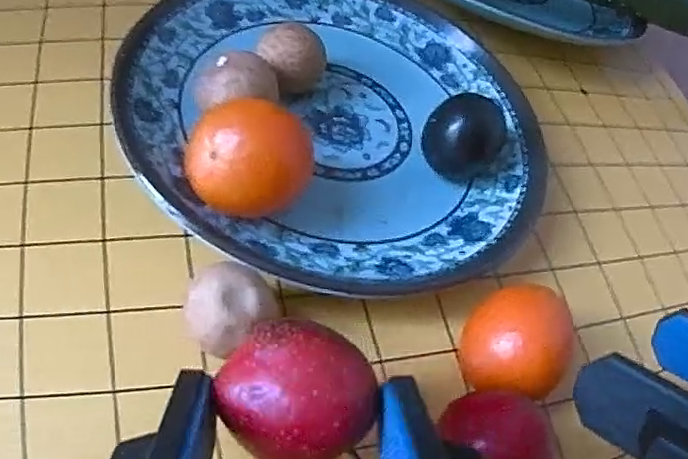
Query: I need the width of the dark plum at 465,137. Roughly is fine.
Result: 3cm
Query: Please identify which of the dark plum at 465,137 and the small brown fruit at 229,306 is nearest the camera.
Result: The small brown fruit
Query: How far into the scene is the red apple at 297,392, counting from the camera? Roughly is fine.
Result: 11cm
Query: Estimate the distance between the camera and the blue-patterned plate at 417,253. Roughly is fine.
Result: 18cm
